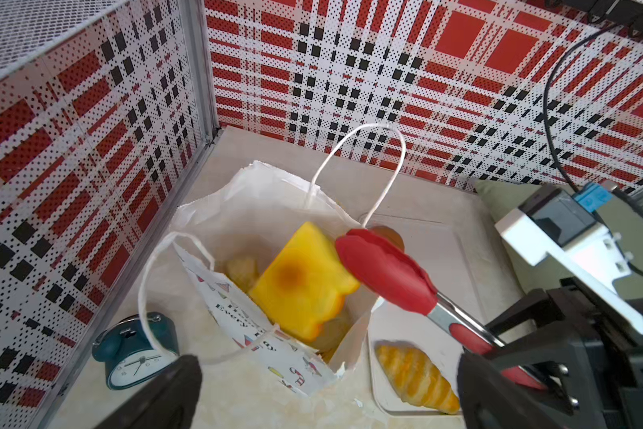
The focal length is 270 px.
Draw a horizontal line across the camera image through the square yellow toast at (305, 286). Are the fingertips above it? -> No.
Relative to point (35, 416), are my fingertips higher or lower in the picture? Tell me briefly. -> In the picture, the fingertips appear higher than point (35, 416).
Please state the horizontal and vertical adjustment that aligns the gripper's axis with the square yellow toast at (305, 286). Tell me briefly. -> Move 0.8 inches left and 3.0 inches down.
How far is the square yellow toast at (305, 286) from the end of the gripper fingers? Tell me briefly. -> Estimated at 5.9 inches.
